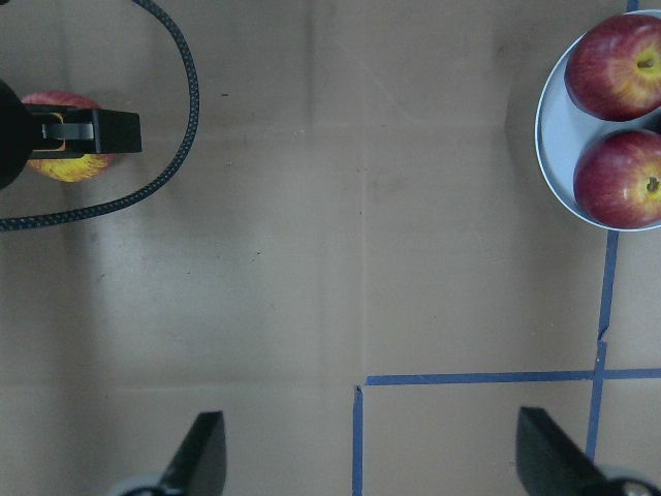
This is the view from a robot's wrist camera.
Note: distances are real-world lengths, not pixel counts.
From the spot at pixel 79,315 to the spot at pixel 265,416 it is 200 millimetres.
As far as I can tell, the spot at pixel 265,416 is 467 millimetres from the camera.
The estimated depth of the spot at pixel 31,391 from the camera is 456 millimetres.
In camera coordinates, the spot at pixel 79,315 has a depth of 443 millimetres.
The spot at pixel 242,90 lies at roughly 410 millimetres from the camera.
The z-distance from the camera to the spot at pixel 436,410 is 470 millimetres.
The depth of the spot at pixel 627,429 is 480 millimetres.
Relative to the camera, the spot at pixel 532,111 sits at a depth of 420 millimetres.
